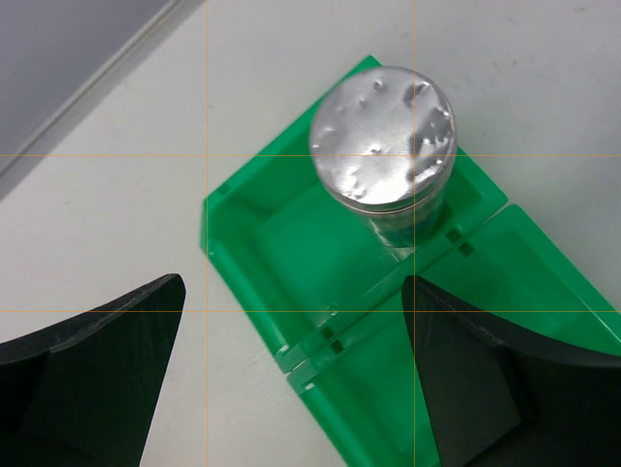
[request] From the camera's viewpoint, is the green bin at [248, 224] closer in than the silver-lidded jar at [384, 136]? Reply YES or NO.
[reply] NO
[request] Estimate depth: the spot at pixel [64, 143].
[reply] 0.38 m
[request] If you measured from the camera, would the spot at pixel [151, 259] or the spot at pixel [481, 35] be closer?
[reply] The spot at pixel [481, 35]
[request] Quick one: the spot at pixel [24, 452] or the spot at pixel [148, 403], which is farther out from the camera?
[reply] The spot at pixel [148, 403]
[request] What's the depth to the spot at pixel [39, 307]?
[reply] 0.37 m
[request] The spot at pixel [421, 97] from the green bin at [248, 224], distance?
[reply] 0.18 m
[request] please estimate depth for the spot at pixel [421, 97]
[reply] 0.14 m
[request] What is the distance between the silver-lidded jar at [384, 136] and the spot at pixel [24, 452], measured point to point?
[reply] 0.14 m
